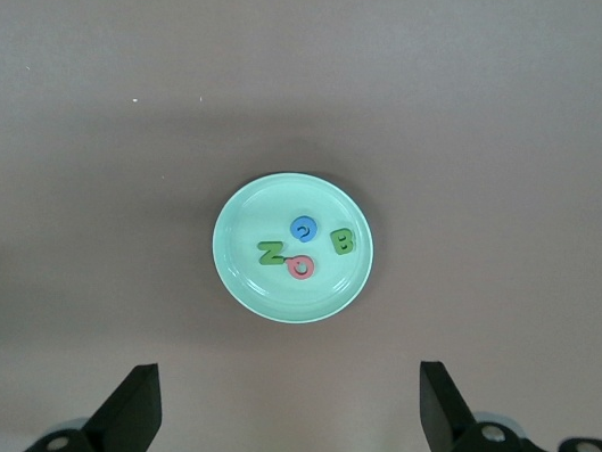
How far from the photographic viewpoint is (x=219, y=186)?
0.554 metres

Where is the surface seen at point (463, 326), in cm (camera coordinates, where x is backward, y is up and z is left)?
(-58.0, -13.3, -21.6)

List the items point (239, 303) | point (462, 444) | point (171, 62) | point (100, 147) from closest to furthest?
1. point (462, 444)
2. point (171, 62)
3. point (100, 147)
4. point (239, 303)

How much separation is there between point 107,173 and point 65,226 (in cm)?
10.0

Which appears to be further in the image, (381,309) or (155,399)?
(381,309)

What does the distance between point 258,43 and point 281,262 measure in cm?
26.5

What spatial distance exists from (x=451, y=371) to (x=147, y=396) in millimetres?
547

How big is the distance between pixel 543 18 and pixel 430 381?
473 mm

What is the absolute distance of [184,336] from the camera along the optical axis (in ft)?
2.070

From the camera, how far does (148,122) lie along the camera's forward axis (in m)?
0.538

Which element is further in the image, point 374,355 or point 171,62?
point 374,355

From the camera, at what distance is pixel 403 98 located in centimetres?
49.6

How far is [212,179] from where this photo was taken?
1.813 feet

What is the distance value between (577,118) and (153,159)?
1.657 ft

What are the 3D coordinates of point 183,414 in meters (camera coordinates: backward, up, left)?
(-0.676, -0.283, 0.175)

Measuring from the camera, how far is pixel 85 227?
0.593 meters

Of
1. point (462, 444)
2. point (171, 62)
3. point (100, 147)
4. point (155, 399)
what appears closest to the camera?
point (462, 444)

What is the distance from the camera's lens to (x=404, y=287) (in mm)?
571

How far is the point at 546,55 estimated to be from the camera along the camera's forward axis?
0.464 meters

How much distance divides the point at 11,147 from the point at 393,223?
1.618 feet

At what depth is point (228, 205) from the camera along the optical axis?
1.755ft

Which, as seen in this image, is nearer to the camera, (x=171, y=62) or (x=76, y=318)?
(x=171, y=62)

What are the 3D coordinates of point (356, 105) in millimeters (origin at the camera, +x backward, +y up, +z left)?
(-504, 140, -65)
